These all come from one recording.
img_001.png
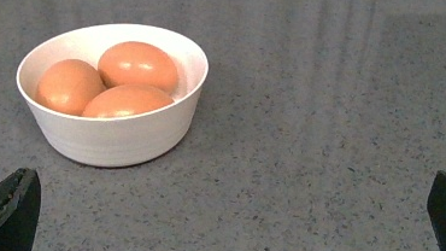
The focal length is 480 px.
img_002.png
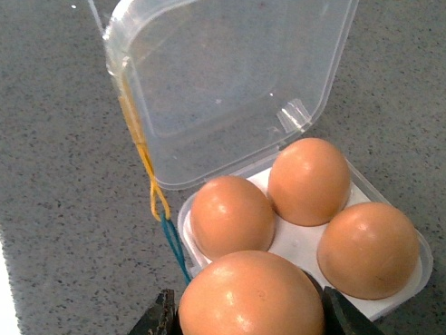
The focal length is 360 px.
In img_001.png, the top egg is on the left.
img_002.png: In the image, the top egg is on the right.
